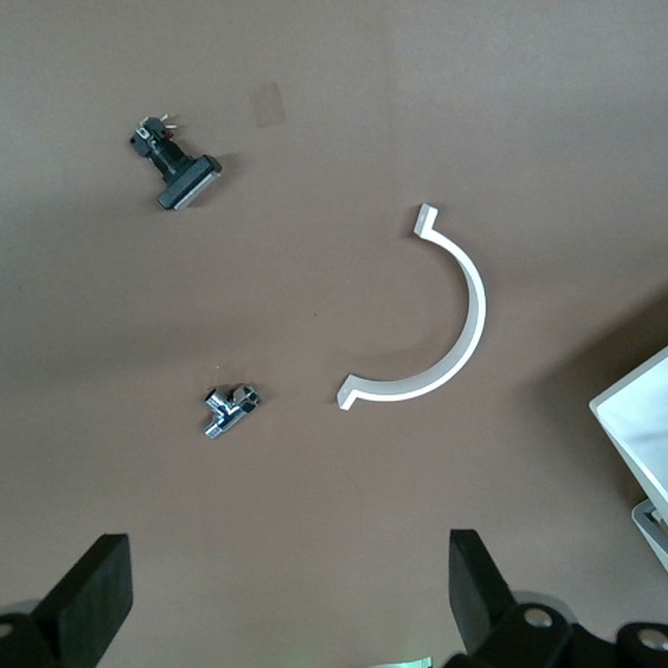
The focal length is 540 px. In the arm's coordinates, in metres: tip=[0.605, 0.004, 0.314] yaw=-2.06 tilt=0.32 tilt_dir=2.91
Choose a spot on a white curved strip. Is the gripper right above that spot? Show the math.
White curved strip: at (355, 388)
Spot straight below the gripper: (282, 269)
Error right in the picture ~ 0.061 m
Error up in the picture ~ -0.110 m
Picture right, in the arm's axes = (cos(yaw), sin(yaw)) = (cos(-2.06), sin(-2.06)) = (-0.470, -0.883)
Picture up, in the arm's axes = (-sin(yaw), cos(yaw)) = (0.883, -0.470)
Move = error right * picture right + error up * picture up = 0.061 * (-0.470, -0.883) + (-0.110) * (0.883, -0.470) = (-0.126, -0.002) m
Target = tip + move = (0.605, 0.004) + (-0.126, -0.002) = (0.479, 0.002) m
Distance to move = sqrt((-0.126)**2 + (-0.002)**2) = 0.126 m
Lined up (within 0.02 m)? 0.126 >= 0.02, so no
